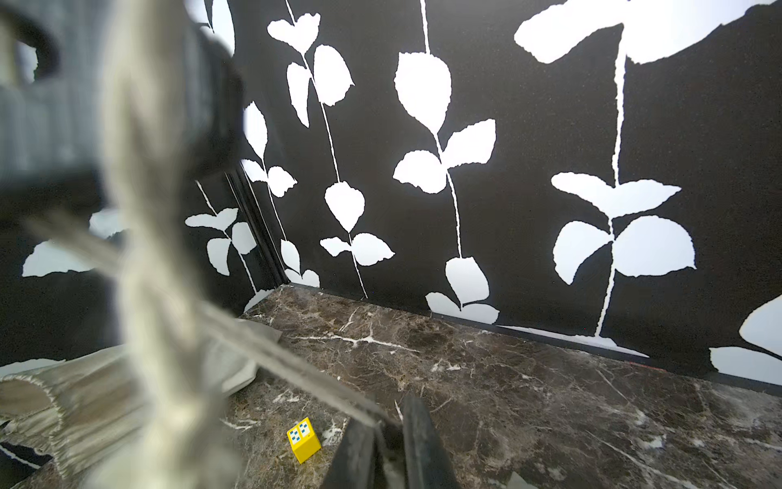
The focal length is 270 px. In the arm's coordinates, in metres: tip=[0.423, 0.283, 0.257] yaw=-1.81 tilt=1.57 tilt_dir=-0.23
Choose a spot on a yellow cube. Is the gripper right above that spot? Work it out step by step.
Yellow cube: at (302, 437)
Where the gripper would land: below the picture
Error right in the picture ≈ -0.158 m
Error up in the picture ≈ 0.144 m
Picture right, in the arm's axes = (cos(yaw), sin(yaw)) = (cos(-1.81), sin(-1.81)) = (-0.237, -0.972)
Picture up, in the arm's axes = (-sin(yaw), cos(yaw)) = (0.972, -0.237)
Move = error right × picture right + error up × picture up = -0.158 × (-0.237, -0.972) + 0.144 × (0.972, -0.237) = (0.177, 0.119) m
Target = tip + move = (0.423, 0.283) + (0.177, 0.119) = (0.600, 0.402) m
Length of the move = √(0.177² + 0.119²) = 0.213 m
Lined up (within 0.02 m)? 0.213 ≥ 0.02, so no
